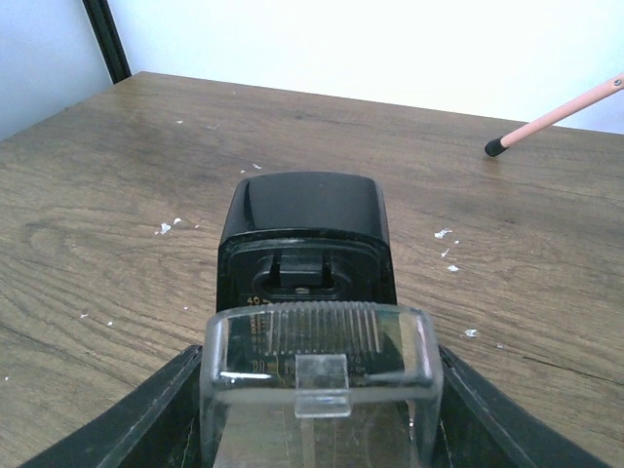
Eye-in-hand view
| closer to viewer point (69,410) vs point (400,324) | point (400,324) |
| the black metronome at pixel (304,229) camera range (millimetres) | 84 |
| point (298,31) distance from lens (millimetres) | 589 |
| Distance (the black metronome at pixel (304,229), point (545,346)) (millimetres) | 273 |
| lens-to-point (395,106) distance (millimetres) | 590 |
